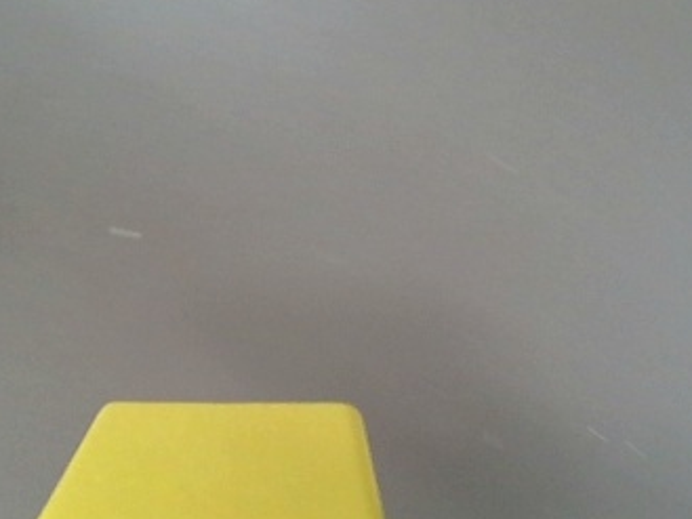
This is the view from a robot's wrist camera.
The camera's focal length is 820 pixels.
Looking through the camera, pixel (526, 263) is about 16.4 in away.
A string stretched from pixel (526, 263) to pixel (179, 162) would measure 7.1 in.
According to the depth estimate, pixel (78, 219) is 16.2 in from the camera.
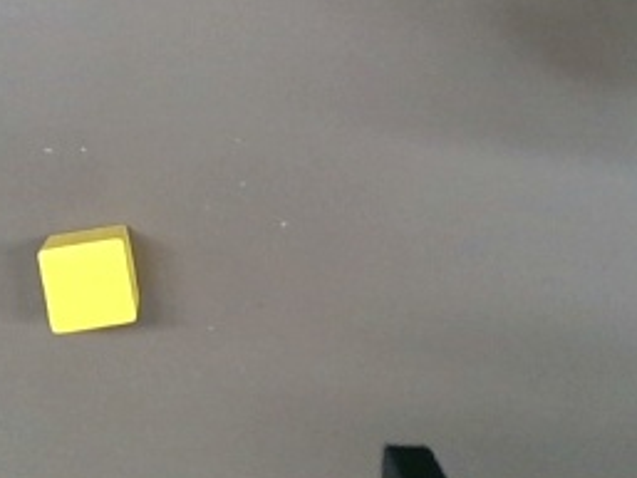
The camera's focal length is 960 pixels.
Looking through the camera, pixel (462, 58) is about 23.3 in away.
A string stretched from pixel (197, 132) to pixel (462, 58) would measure 6.6 in.
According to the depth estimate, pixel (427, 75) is 23.2 in from the camera.
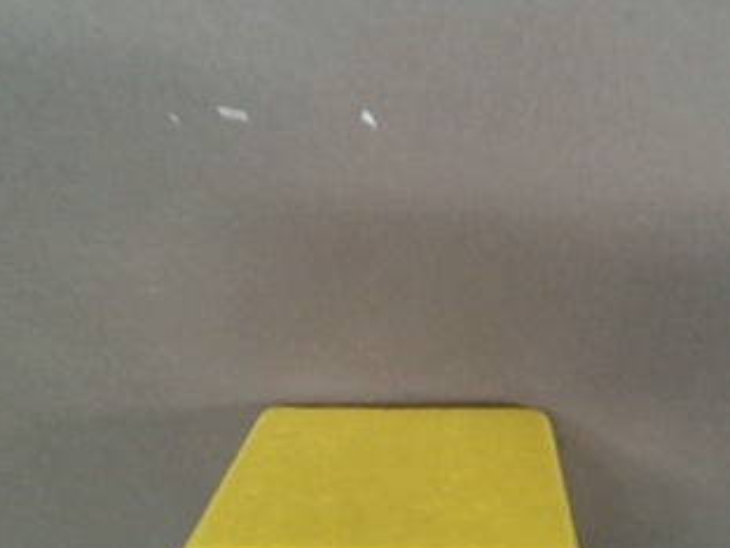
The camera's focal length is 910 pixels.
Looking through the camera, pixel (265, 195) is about 5.9 in away.
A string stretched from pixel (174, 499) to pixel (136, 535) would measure 0.4 in.
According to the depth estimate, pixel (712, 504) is 6.1 in from the camera.
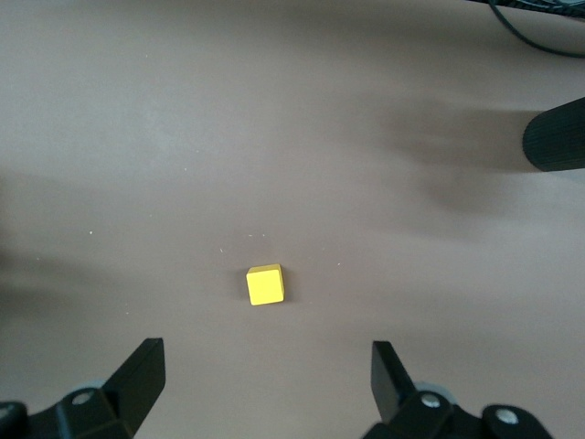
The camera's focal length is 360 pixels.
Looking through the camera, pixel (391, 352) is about 5.2 in away.
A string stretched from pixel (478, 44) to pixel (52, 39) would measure 26.5 in.
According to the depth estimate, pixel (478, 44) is 21.4 in from the camera.
